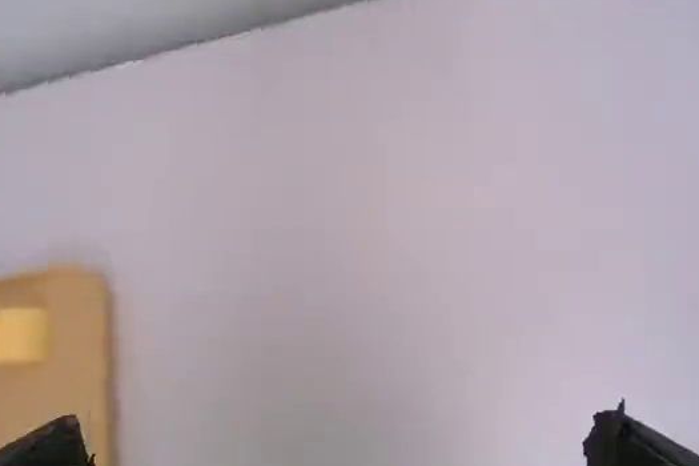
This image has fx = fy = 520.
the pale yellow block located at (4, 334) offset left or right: left: 8.1 in
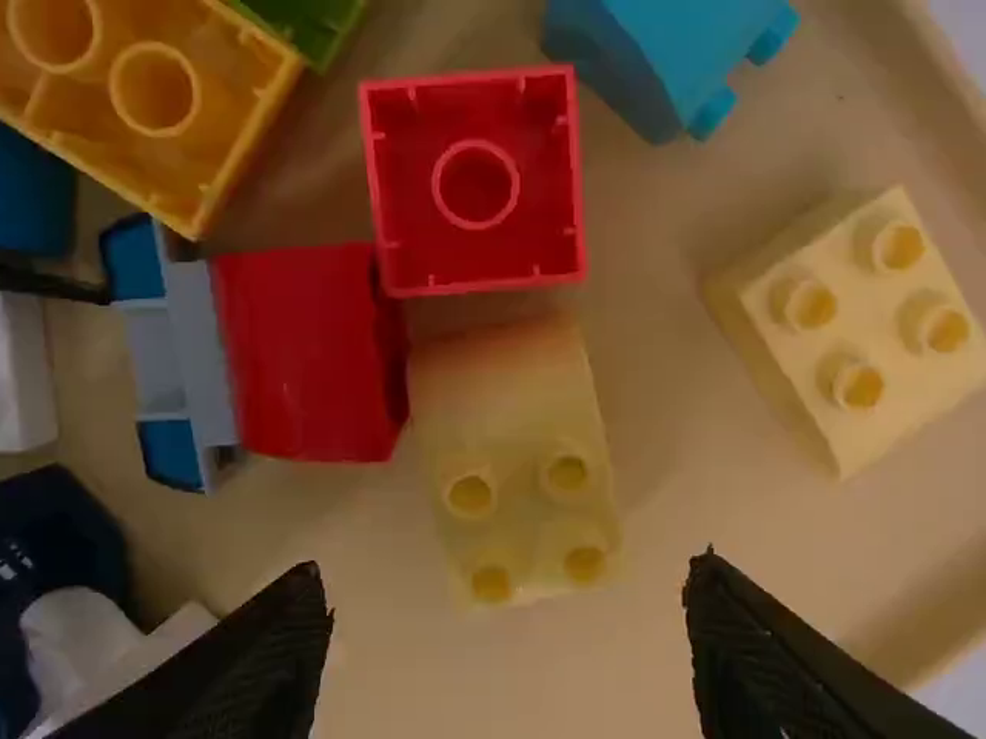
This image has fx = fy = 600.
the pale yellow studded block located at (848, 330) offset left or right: right: 2.3 in
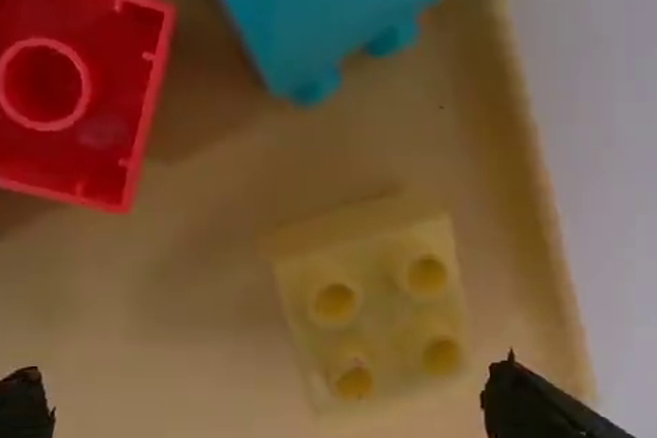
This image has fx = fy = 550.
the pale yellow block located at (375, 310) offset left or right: right: 0.8 in
